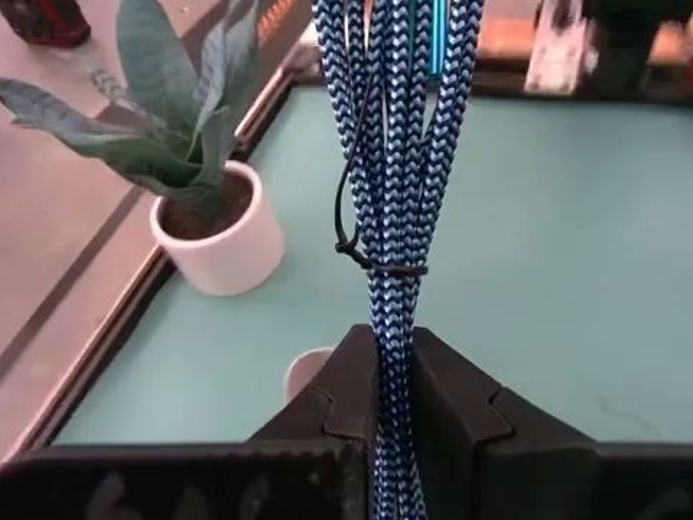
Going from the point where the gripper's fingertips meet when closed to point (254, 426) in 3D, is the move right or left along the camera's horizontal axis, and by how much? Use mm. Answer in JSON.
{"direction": "left", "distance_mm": 79}

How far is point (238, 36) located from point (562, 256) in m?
0.313

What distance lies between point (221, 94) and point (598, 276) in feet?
1.078

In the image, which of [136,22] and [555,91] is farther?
[555,91]

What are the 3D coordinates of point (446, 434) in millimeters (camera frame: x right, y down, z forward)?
(15, 25, 68)

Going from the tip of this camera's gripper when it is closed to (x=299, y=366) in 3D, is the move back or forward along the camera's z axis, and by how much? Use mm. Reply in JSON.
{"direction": "forward", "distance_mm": 203}

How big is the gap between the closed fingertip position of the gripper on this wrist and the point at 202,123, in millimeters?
281

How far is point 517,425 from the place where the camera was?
6.2cm

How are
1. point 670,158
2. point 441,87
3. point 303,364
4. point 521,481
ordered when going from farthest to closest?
point 670,158 → point 303,364 → point 441,87 → point 521,481

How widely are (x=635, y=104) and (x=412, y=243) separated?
1.698ft

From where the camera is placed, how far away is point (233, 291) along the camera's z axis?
0.428 metres

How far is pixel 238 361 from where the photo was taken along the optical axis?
386 mm

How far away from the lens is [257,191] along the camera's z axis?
0.402 metres

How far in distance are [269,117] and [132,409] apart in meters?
0.370

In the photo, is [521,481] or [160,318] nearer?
[521,481]

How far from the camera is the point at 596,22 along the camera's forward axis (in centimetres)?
43.6

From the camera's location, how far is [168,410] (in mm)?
367

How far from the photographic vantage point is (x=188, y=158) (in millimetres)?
354

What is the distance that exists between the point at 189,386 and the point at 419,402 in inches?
13.21

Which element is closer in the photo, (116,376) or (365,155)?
(365,155)

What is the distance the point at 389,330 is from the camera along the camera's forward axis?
0.095m

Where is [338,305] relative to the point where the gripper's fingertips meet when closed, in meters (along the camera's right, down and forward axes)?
(-0.018, 0.019, 0.297)

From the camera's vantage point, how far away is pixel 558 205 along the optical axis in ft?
1.423

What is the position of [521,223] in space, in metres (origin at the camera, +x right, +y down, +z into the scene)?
(0.161, -0.034, 0.429)

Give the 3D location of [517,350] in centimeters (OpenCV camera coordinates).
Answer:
(13.1, 6.9, 35.6)

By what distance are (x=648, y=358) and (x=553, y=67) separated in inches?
12.80

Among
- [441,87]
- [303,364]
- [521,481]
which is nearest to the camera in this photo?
[521,481]
